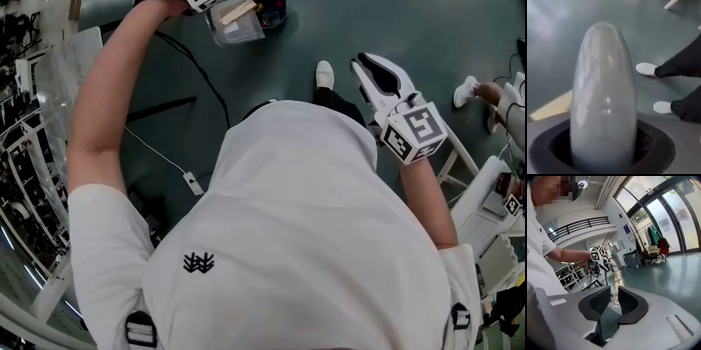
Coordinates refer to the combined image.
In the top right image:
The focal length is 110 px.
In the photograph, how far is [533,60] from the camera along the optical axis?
0.964 meters

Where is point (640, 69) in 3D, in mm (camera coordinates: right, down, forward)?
(251, -159, 1043)

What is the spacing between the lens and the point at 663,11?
3.425ft

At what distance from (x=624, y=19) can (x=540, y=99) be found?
1.198 meters

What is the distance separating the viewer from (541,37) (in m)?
0.952

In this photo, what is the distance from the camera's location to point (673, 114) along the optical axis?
111.4 cm

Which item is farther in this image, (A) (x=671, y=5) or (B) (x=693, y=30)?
(B) (x=693, y=30)

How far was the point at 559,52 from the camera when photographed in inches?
38.70

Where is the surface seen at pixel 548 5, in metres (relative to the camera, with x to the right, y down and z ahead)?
(-0.765, -0.927, 0.923)

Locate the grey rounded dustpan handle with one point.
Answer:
(602, 87)

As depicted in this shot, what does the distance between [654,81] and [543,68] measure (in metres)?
1.107

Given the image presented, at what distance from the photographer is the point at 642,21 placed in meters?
1.032

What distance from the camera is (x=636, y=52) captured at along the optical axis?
1.048 meters

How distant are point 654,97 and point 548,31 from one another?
1283mm

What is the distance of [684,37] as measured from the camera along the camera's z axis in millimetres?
1082

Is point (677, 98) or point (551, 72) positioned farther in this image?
point (677, 98)

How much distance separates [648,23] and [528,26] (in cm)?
139.2
